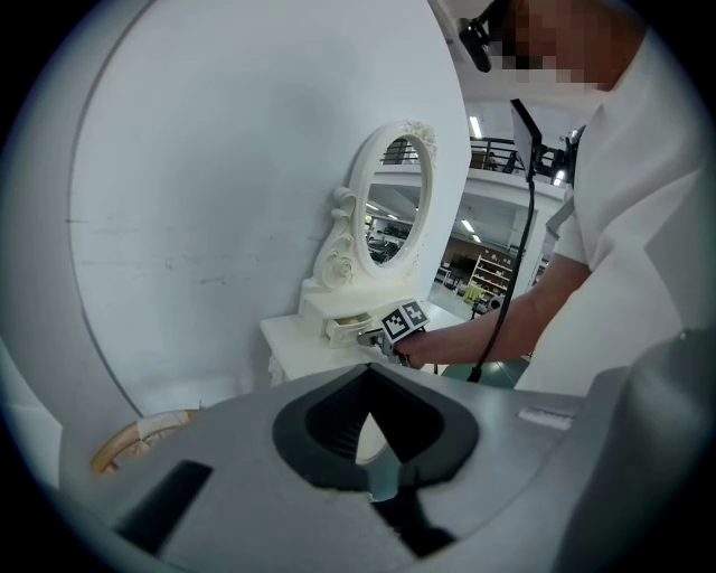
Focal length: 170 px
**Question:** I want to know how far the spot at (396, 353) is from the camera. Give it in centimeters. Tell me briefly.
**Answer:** The camera is 36.6 cm from the spot at (396, 353).

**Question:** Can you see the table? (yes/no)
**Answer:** yes

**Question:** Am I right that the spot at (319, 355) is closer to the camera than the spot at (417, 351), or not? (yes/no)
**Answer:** no

